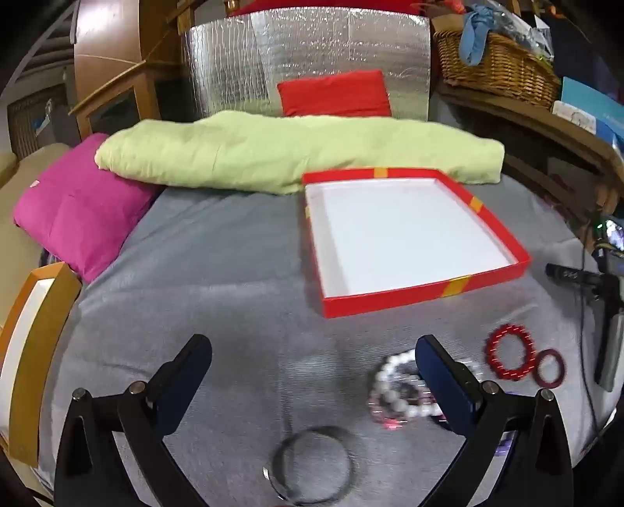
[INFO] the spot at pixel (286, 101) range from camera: 0.770 meters
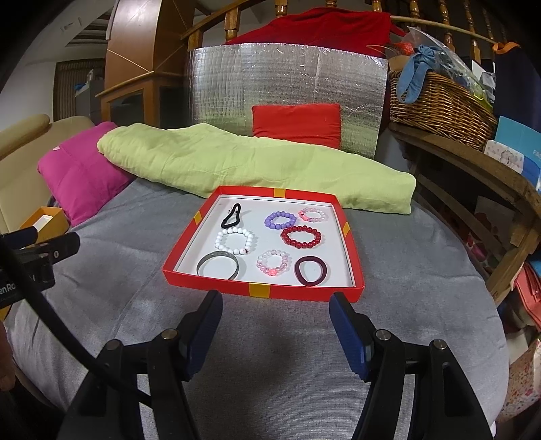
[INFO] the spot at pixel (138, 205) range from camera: 0.428 meters
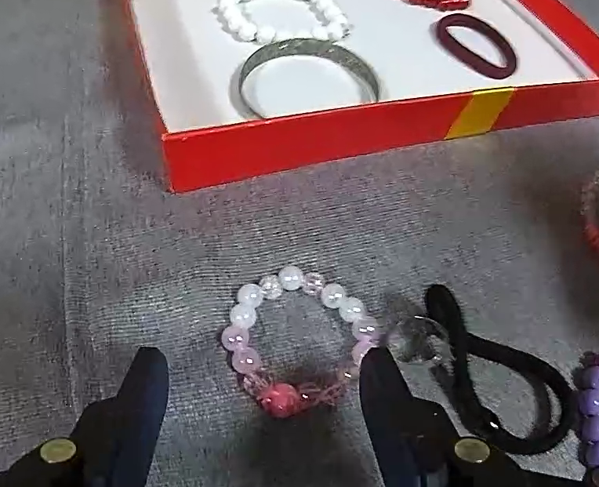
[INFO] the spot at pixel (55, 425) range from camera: 0.118 meters
